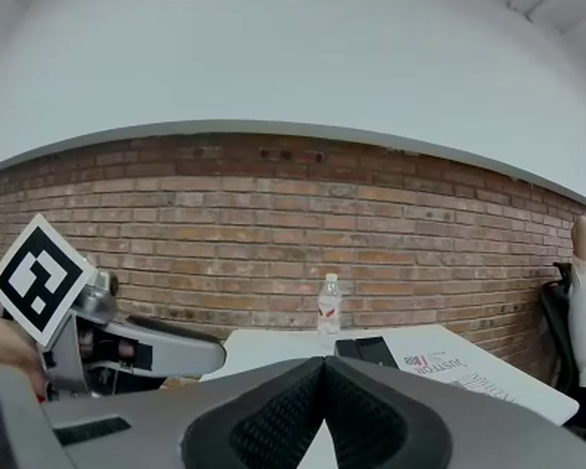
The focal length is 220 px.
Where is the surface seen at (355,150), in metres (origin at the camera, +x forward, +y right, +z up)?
(0.796, 0.230, 0.324)

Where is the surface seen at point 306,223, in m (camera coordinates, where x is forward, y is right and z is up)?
(0.786, 0.049, 0.039)

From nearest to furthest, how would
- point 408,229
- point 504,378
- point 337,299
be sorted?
point 504,378 < point 337,299 < point 408,229

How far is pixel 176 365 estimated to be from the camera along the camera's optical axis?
0.15 metres

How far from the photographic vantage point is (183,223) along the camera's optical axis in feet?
2.60

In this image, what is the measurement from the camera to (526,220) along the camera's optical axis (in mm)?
774

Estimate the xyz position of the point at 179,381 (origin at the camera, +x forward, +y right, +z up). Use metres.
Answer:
(0.731, -0.461, -0.562)

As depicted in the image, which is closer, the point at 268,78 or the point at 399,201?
the point at 268,78

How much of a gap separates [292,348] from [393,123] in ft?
2.62

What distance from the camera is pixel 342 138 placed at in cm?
73.5

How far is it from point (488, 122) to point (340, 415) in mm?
1106

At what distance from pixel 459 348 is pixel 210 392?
72.2 centimetres

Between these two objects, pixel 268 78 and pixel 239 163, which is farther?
pixel 239 163

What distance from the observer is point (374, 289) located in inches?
30.36

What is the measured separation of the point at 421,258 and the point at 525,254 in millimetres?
674

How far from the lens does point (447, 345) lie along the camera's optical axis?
0.53 meters

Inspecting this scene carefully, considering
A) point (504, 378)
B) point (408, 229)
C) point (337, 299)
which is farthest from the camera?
point (408, 229)

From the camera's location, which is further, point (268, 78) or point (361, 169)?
point (361, 169)

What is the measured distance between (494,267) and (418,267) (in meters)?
0.43

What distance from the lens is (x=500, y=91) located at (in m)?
0.66

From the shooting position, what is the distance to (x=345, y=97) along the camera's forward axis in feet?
2.16

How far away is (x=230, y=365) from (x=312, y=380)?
0.54 m

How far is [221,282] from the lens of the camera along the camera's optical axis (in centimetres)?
78.0
